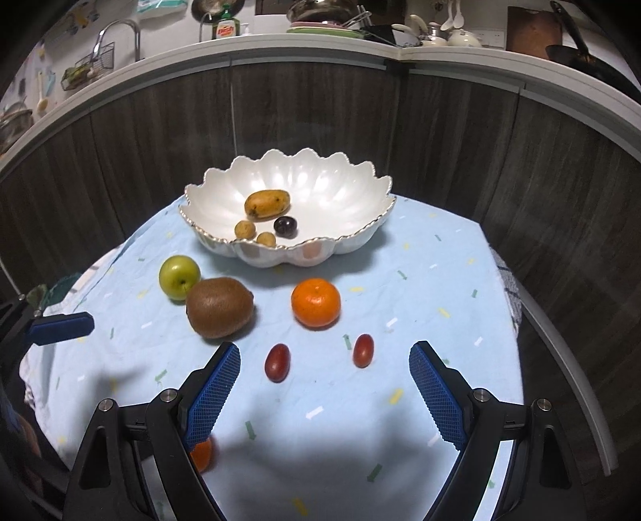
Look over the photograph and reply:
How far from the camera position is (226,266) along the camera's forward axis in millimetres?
279

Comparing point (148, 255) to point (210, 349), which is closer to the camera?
point (210, 349)

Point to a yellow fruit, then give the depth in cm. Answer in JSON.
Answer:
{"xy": [267, 203], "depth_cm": 32.0}

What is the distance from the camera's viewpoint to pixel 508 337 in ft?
0.67

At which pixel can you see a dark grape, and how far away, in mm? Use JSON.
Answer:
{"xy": [285, 226], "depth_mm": 298}

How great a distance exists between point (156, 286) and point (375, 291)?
0.835 ft

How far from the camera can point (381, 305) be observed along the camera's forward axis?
9.60 inches

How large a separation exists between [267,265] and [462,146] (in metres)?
0.45

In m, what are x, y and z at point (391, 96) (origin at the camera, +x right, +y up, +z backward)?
(0.185, 0.492, -0.524)

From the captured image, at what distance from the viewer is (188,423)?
0.06 m

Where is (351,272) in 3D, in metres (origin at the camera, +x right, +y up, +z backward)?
(0.031, 0.005, -0.279)

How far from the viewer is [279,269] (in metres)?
0.28

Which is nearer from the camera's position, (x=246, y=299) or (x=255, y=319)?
(x=246, y=299)

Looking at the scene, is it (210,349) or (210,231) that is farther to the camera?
(210,231)

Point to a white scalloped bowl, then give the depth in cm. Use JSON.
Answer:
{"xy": [344, 188], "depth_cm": 37.9}

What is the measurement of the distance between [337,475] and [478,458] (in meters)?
0.13

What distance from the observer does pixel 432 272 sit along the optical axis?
0.28 meters

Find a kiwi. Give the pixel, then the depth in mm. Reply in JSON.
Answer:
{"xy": [219, 307], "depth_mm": 186}

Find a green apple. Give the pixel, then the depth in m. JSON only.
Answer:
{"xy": [179, 276], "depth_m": 0.217}

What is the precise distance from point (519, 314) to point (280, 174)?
0.42 meters

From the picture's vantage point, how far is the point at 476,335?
213 millimetres

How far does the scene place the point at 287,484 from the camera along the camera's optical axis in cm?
12.2
